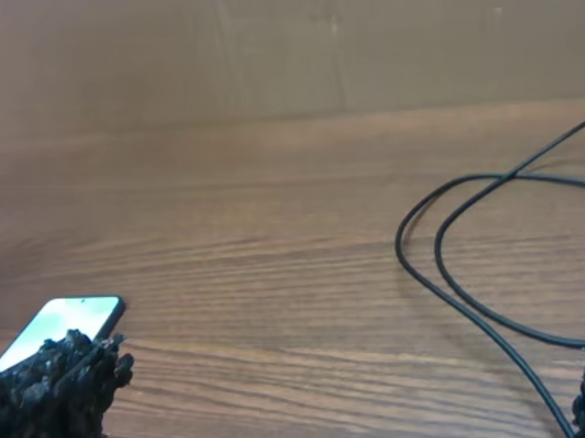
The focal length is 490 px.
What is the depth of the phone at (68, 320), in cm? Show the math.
Real span ≈ 8.7 cm
Endpoints: (13, 339), (123, 303)
Span in the image = √((123 - 13)² + (339 - 303)²) = 116 px
Depth = focal length × real span / span in the image = 490 × 8.7 / 116 = 36.8 cm
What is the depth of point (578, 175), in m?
0.453
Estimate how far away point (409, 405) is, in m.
0.291
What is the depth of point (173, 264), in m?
0.445
